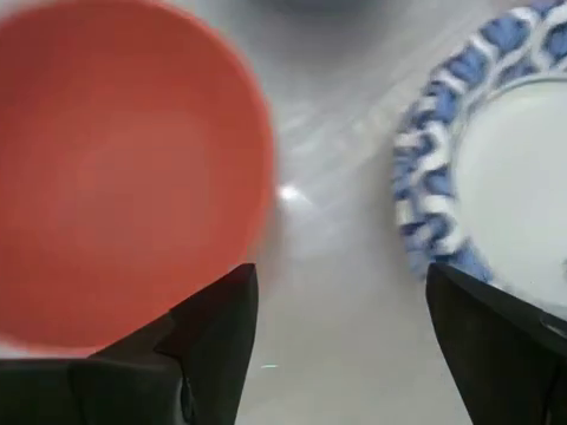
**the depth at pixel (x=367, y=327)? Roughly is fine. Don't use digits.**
twenty-three centimetres

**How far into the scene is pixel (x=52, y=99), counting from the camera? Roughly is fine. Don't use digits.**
twenty-one centimetres

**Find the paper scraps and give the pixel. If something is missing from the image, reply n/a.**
n/a

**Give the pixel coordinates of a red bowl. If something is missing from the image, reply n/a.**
(x=92, y=177)

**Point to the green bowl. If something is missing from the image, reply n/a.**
n/a

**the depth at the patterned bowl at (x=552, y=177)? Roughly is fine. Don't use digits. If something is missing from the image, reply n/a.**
twenty-two centimetres

